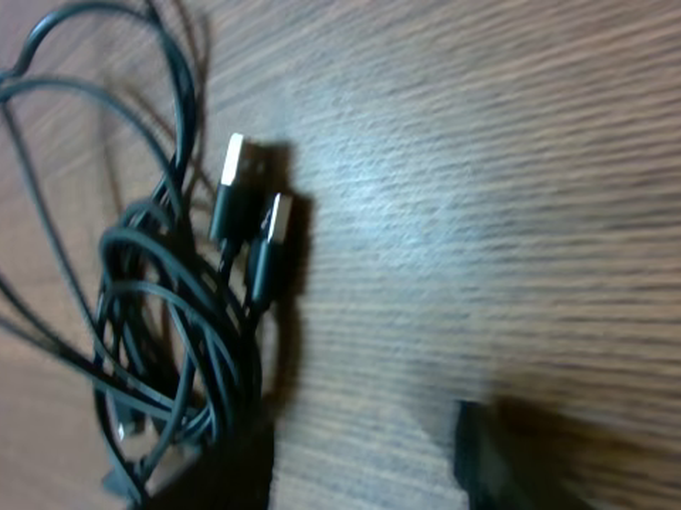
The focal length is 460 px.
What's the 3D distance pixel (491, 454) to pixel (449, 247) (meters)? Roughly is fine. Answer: 0.04 metres
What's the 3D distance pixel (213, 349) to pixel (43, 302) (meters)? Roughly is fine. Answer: 0.19 metres
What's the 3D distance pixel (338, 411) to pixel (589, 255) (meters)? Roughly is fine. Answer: 0.08 metres
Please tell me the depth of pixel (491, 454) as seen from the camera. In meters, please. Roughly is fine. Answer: 0.07 metres
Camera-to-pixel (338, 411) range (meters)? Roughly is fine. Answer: 0.13 metres
